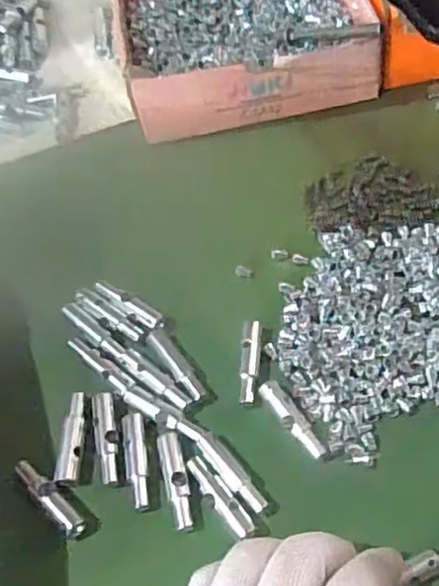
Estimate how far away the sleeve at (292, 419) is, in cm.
33.5
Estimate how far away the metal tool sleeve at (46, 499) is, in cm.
31.6
